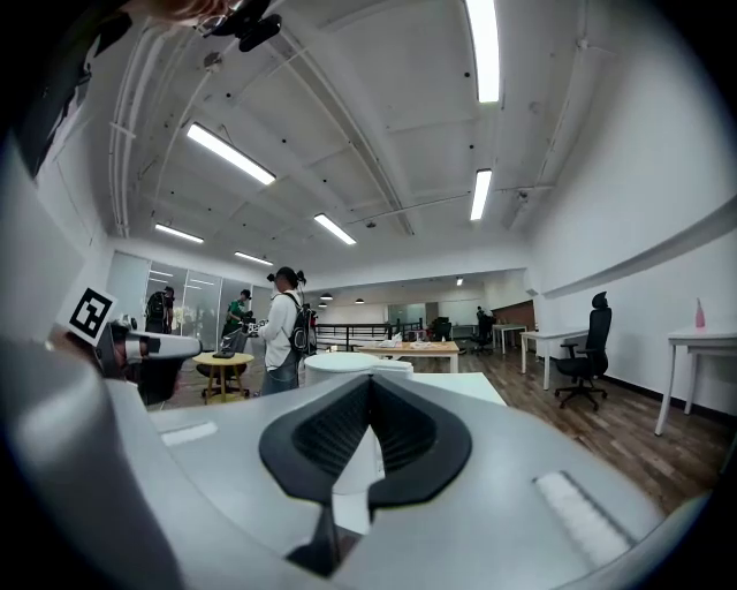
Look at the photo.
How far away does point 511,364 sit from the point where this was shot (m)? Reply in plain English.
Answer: The estimated depth of point 511,364 from the camera is 2.94 metres.
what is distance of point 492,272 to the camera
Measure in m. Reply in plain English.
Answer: The estimated depth of point 492,272 from the camera is 3.57 metres.
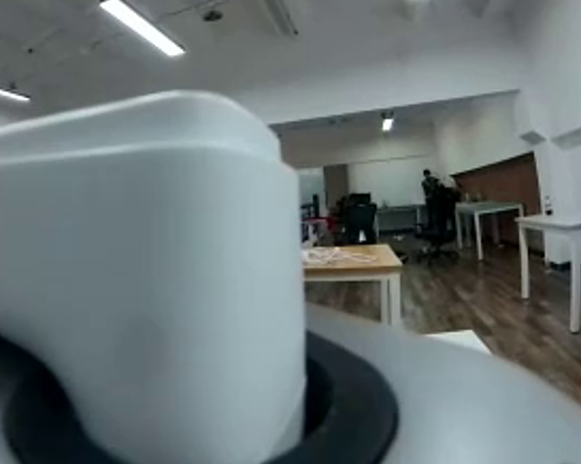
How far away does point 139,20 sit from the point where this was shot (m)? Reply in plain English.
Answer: The estimated depth of point 139,20 from the camera is 2.13 metres.
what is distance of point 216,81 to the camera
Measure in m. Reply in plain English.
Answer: The estimated depth of point 216,81 from the camera is 4.04 metres.
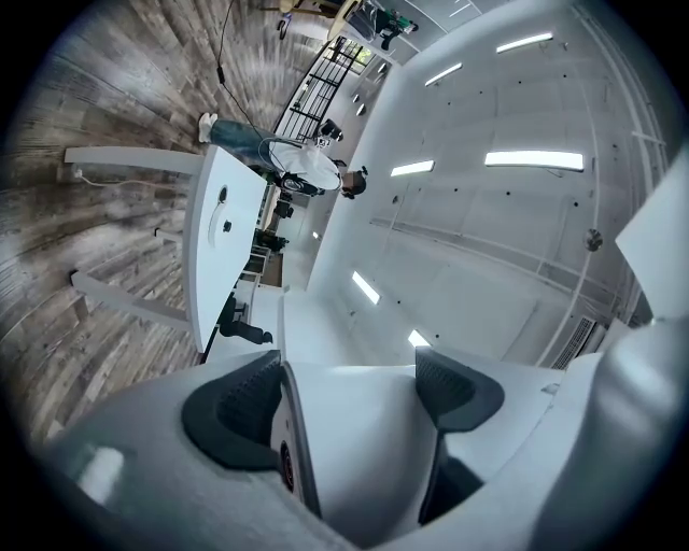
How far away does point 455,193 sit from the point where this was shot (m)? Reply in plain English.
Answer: The estimated depth of point 455,193 from the camera is 2.53 metres.
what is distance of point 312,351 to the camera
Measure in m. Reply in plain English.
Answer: The estimated depth of point 312,351 from the camera is 3.08 metres.
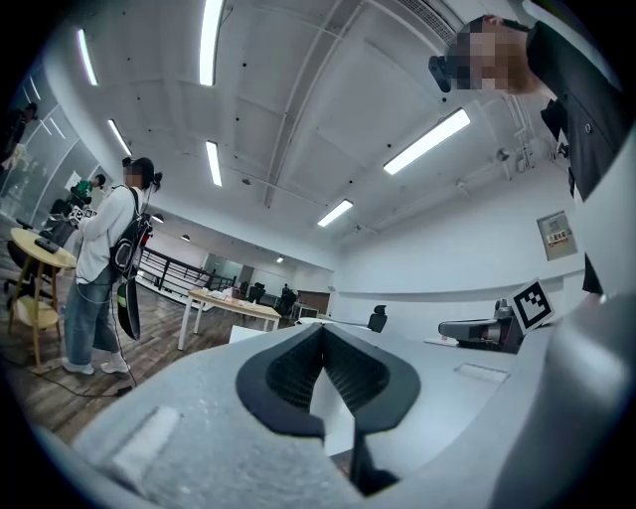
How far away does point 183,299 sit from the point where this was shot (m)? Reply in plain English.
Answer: The estimated depth of point 183,299 from the camera is 2.70 metres.
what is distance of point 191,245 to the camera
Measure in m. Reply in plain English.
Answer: The estimated depth of point 191,245 from the camera is 4.52 metres.
